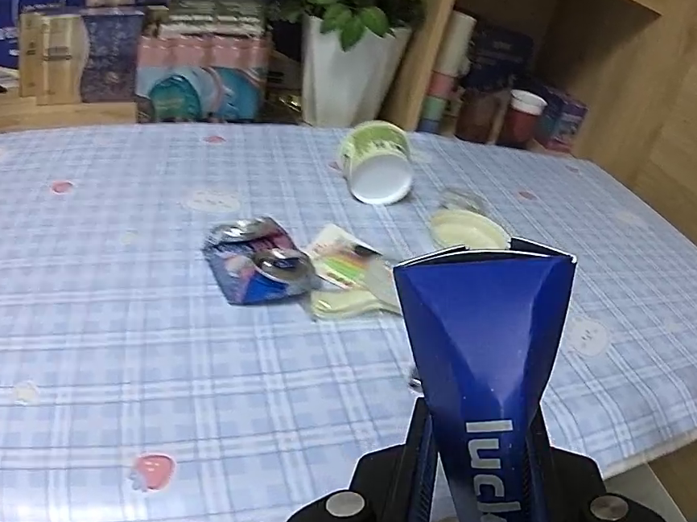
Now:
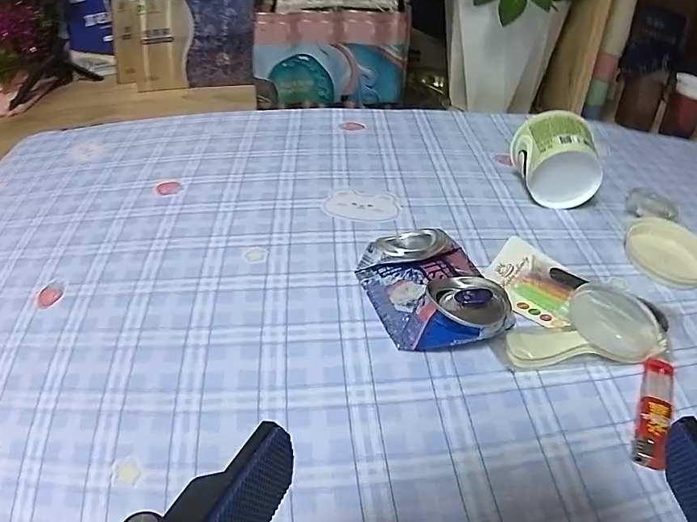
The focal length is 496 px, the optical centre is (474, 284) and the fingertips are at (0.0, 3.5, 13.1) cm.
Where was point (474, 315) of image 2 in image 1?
[284, 275]
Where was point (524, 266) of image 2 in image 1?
[335, 245]
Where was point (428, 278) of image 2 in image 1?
[255, 251]
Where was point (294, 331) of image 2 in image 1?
[152, 292]
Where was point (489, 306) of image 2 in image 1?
[297, 269]
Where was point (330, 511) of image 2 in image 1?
[169, 414]
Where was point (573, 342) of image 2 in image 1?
[364, 298]
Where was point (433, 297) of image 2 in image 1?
[255, 264]
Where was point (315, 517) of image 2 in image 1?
[158, 418]
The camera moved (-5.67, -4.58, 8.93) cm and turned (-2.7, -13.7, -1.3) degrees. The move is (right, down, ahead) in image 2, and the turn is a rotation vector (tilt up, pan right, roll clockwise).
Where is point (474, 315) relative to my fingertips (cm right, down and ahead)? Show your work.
In image 1: (284, 275)
Lens distortion: small
Corrected for the turn = (284, 275) rotated by (2.7, 13.7, 1.3) degrees = (411, 250)
Disparity in y = 250 - 315 = -65 px
Pixels from centre = 250 - 284 = -34 px
Depth = (focal length · move down - pixels from centre · move ahead) / disparity = (496 · (-4.58) - (-34) · 8.93) / (-65) = (-2271.68 - (-303.62)) / (-65) = -1968.06 / (-65) = 30.3 cm
Right of the camera = (x - centre x) · depth / focal length = (474 - 474) · 30.3 / 496 = 0.0 cm
Down from the camera = (y - centre y) · depth / focal length = (315 - 284) · 30.3 / 496 = 1.9 cm
From the fingertips = (right, down, depth) - fingertips = (0.0, 1.9, 30.3) - (0.0, 3.5, 13.1) = (0.0, -1.6, 17.2) cm
Between the fingers? no
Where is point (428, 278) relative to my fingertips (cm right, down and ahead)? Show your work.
In image 1: (255, 251)
Lens distortion: large, but it has little effect on this depth
Corrected for the turn = (255, 251) rotated by (2.7, 13.7, 1.3) degrees = (386, 227)
Disparity in y = 227 - 278 = -51 px
Pixels from centre = 227 - 284 = -57 px
Depth = (focal length · move down - pixels from centre · move ahead) / disparity = (496 · (-4.58) - (-57) · 8.93) / (-51) = (-2271.68 - (-509.01)) / (-51) = -1762.67 / (-51) = 34.6 cm
Right of the camera = (x - centre x) · depth / focal length = (428 - 474) · 34.6 / 496 = -3.2 cm
Down from the camera = (y - centre y) · depth / focal length = (278 - 284) · 34.6 / 496 = -0.4 cm
From the fingertips = (right, down, depth) - fingertips = (-3.2, -0.4, 34.6) - (0.0, 3.5, 13.1) = (-3.2, -3.9, 21.5) cm
Between the fingers? no
